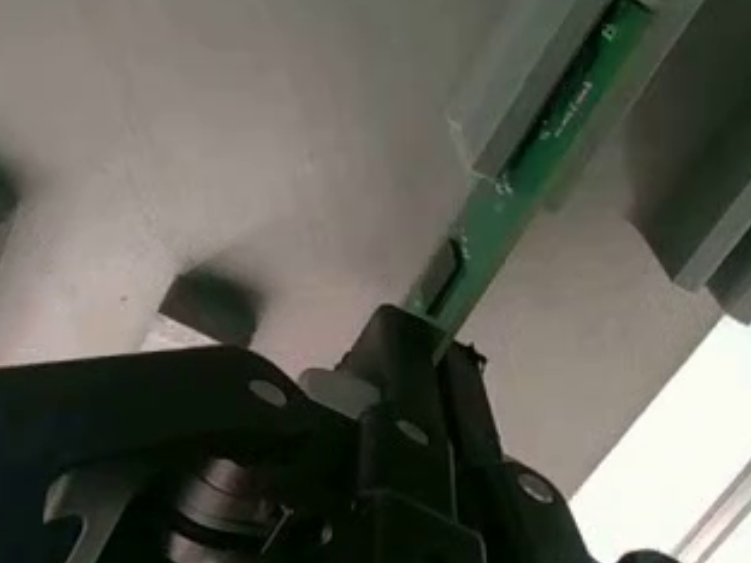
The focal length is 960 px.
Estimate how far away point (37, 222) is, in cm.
16.9
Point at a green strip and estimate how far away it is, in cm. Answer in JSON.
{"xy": [499, 210], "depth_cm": 14.4}
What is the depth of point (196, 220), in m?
0.167
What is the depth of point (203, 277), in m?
0.173
